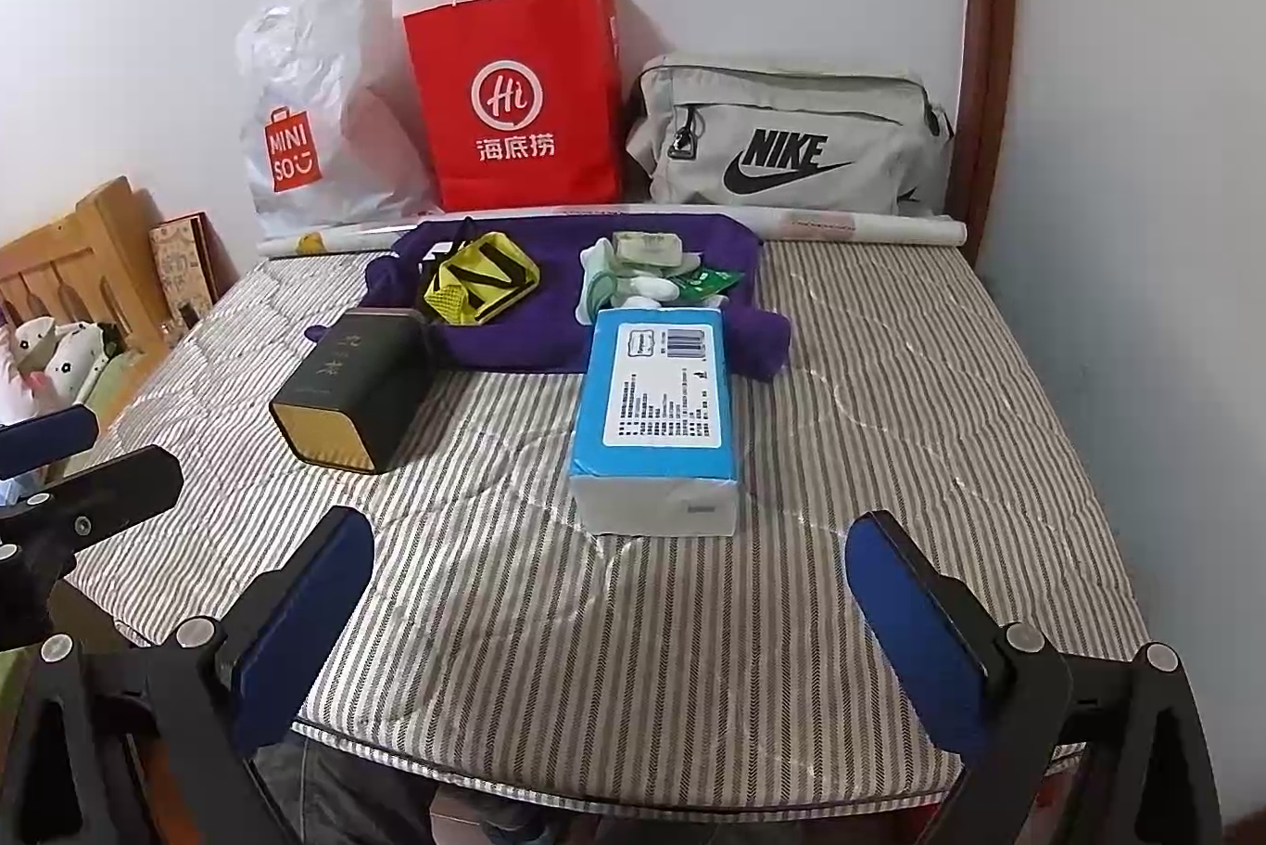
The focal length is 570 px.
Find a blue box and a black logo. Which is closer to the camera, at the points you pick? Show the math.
Blue box: at (652, 466), depth ~ 29.3 cm
Black logo: at (791, 152), depth ~ 57.2 cm
Depths: 29.3 < 57.2
Answer: blue box
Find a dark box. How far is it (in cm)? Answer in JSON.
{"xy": [344, 412], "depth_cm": 34.2}
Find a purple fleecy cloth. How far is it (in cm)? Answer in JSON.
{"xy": [539, 336], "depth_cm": 43.6}
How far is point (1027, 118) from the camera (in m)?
0.533
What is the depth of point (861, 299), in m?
0.504
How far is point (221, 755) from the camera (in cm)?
4.3
